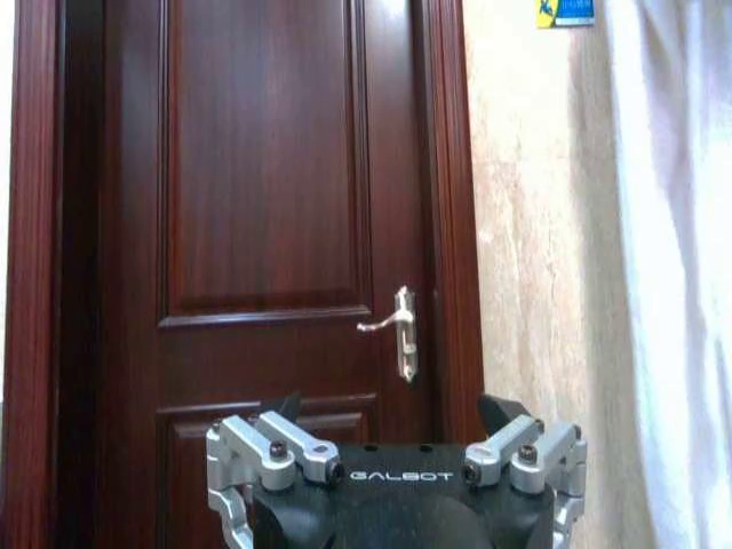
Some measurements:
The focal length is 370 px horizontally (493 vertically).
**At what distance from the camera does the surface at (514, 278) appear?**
around 70 centimetres

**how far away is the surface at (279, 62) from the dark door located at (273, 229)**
around 28 centimetres

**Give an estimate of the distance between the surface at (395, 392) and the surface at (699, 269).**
around 62 centimetres

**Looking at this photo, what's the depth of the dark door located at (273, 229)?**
around 79 centimetres

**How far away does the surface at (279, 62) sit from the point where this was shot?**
around 82 centimetres

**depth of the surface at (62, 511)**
around 65 centimetres

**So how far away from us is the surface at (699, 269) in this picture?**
around 72 centimetres

